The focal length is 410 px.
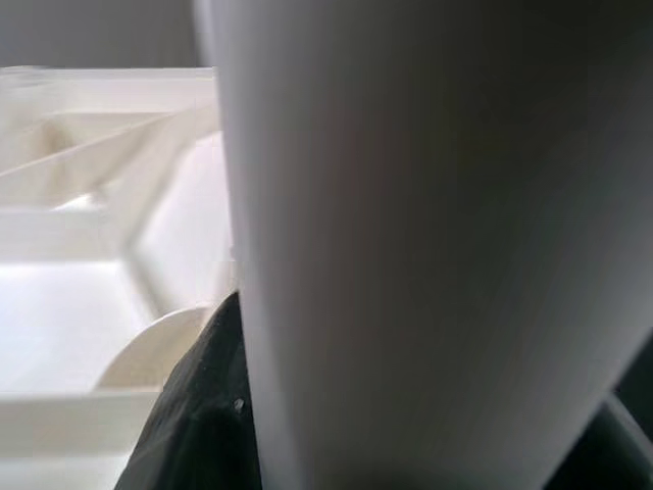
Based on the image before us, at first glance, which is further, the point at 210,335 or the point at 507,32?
the point at 210,335

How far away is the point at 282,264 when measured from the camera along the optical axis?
0.061 metres

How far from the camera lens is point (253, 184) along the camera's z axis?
6.8 centimetres

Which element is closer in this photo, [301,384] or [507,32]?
[507,32]

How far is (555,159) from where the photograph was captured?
44mm

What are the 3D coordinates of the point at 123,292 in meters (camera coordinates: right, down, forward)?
(-0.101, 0.027, 0.207)

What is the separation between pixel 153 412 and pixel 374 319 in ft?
0.122

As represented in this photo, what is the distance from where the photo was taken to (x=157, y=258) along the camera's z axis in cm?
23.0

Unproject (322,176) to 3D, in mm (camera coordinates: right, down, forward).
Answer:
(0, -8, 51)

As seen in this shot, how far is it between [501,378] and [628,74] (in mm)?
39

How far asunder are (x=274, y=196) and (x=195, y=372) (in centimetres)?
3.0

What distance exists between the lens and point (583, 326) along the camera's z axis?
57 mm

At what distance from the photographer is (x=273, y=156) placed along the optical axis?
2.32 inches

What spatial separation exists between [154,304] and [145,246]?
54mm

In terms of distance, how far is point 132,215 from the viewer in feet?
0.859

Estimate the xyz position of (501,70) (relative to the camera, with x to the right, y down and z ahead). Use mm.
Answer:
(18, -17, 41)

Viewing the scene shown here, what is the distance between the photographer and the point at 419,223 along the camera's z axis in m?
0.047

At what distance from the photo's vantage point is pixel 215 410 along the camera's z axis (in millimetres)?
58
